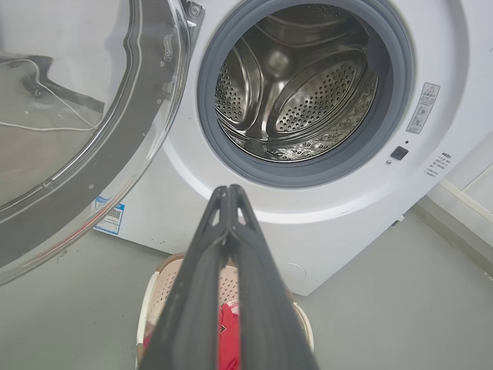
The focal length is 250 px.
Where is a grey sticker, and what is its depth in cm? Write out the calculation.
Position in the image: (431, 89)
Opposite edges: (414, 132), (433, 83)
Apparent size = √((433 − 414)² + (132 − 83)²) = 53 px
Real size ≈ 8.1 cm
Depth = focal length × real size ÷ apparent size = 250 × 8.1 ÷ 53 = 38.2 cm
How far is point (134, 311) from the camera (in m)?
0.526
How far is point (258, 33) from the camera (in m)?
0.683
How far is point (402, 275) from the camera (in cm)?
100.8
